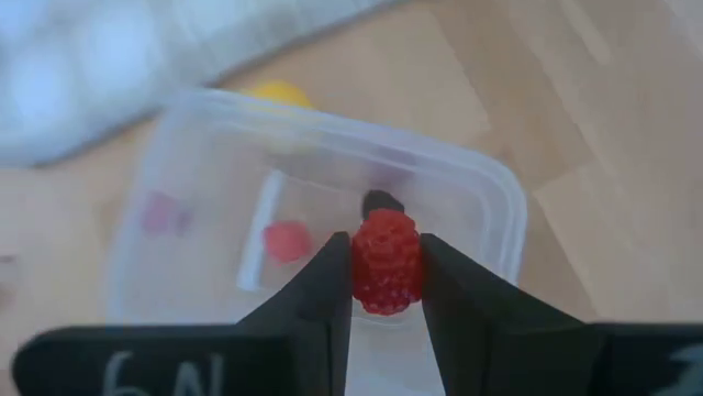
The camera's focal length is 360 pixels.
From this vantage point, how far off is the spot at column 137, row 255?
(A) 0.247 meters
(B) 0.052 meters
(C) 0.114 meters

(A)

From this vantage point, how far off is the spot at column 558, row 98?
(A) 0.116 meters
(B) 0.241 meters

(B)

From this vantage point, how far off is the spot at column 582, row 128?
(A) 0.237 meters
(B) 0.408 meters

(A)

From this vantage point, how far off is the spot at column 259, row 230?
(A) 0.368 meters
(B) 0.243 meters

(B)

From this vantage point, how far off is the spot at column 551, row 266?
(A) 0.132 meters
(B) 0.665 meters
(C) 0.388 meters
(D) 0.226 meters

(D)

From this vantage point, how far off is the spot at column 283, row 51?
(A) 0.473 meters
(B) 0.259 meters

(B)

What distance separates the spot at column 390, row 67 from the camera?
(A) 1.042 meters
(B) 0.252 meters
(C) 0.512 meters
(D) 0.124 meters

(B)

